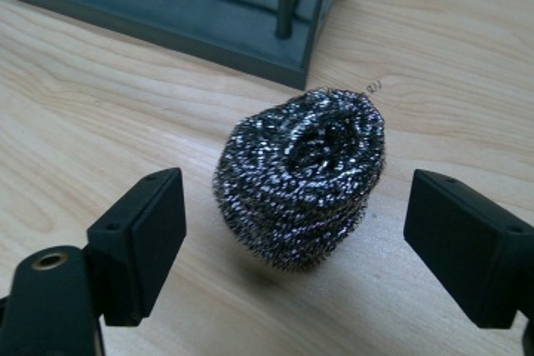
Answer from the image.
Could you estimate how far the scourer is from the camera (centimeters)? 10 cm
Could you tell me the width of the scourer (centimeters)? 7 cm
